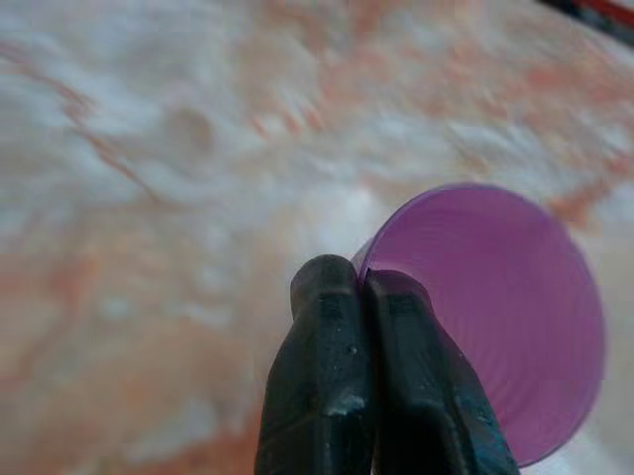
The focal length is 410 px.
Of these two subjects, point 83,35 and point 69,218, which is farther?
point 83,35

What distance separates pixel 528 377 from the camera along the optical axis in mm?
120

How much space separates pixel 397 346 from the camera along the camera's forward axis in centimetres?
6.5

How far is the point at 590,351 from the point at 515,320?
0.024m

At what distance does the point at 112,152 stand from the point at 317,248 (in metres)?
0.154

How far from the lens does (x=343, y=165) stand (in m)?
0.276

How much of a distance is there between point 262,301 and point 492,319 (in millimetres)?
112

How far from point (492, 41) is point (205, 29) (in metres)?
0.302

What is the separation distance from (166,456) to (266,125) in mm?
222

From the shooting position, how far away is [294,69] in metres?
0.353

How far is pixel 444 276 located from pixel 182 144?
20.7 centimetres

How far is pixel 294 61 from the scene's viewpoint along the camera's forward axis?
362mm

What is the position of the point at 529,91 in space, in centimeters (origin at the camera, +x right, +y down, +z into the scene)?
(19.4, -13.5, 36.7)

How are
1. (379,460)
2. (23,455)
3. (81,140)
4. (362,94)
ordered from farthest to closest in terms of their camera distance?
(362,94), (81,140), (23,455), (379,460)

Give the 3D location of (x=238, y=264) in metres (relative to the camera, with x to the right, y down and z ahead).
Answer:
(-0.044, 0.014, 0.217)

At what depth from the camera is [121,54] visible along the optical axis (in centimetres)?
34.5

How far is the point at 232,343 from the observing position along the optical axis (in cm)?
18.9

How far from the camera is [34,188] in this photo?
0.239 m

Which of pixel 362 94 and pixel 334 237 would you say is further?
pixel 362 94

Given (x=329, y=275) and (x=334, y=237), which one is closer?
(x=329, y=275)

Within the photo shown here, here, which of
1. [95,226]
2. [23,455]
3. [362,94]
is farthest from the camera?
[362,94]

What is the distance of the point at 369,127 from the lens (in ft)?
1.009

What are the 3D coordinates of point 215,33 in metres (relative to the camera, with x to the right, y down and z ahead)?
(-0.100, -0.199, 0.386)
